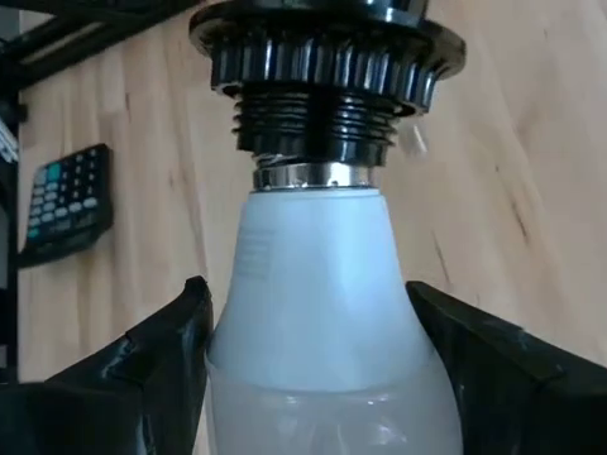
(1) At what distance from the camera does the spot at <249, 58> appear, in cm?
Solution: 7.7 cm.
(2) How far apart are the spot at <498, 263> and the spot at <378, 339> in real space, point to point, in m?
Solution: 0.297 m.
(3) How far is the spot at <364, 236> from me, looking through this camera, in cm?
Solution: 8.3 cm.
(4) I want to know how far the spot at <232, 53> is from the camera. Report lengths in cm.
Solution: 7.9 cm.
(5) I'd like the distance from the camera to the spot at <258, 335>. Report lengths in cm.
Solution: 8.0 cm.
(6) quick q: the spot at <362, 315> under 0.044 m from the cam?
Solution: No.
